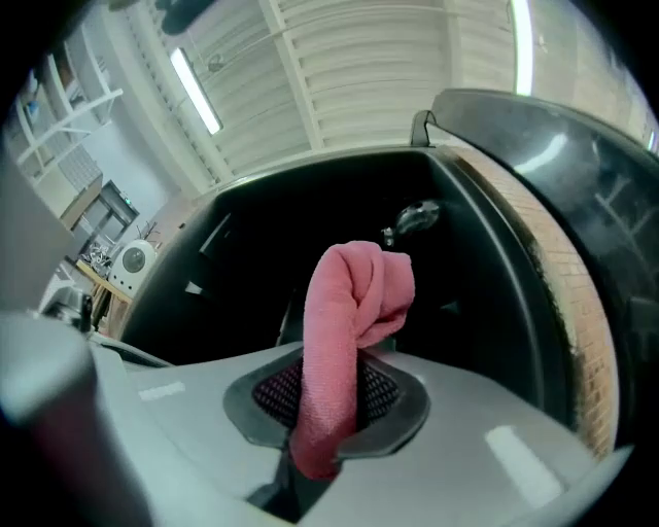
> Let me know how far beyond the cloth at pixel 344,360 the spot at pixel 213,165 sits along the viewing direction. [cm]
Depth difference is 176 centimeters.
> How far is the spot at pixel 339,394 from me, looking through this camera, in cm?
About 6 centimeters from the camera.
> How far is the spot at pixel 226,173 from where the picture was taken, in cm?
About 196 centimeters.
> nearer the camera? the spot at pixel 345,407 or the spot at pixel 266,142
The spot at pixel 345,407 is nearer the lens.
